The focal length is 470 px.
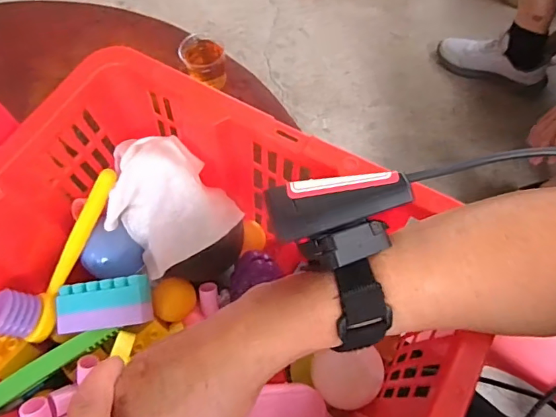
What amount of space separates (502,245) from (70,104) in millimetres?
318

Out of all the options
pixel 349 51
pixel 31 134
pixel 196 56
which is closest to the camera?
pixel 31 134

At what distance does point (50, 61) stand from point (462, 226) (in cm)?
54.9

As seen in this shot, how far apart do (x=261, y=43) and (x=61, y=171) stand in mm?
972

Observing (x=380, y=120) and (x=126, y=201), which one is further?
(x=380, y=120)

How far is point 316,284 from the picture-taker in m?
0.231

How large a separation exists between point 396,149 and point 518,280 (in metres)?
0.929

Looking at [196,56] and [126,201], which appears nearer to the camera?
[126,201]

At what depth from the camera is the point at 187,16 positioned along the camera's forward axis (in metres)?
1.332

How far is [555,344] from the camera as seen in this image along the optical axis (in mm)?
377

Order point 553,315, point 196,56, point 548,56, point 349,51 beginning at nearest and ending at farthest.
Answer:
1. point 553,315
2. point 196,56
3. point 548,56
4. point 349,51

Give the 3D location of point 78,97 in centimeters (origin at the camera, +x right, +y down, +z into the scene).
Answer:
(-15.6, -8.6, 36.7)

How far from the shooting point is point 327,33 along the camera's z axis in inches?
49.44

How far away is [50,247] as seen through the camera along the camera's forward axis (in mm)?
404

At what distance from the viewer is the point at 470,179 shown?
3.528 ft

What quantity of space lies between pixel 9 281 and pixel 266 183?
23.0 centimetres

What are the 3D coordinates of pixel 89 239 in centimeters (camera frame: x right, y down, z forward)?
(-15.8, 2.6, 39.6)

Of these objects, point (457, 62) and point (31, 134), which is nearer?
point (31, 134)

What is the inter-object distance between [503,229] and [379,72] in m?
1.032

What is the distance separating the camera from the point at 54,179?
0.377 meters

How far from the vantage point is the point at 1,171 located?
335mm

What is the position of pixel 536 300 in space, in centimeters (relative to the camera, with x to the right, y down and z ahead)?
(13.0, 4.7, 23.6)

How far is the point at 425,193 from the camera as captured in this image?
31.6 centimetres
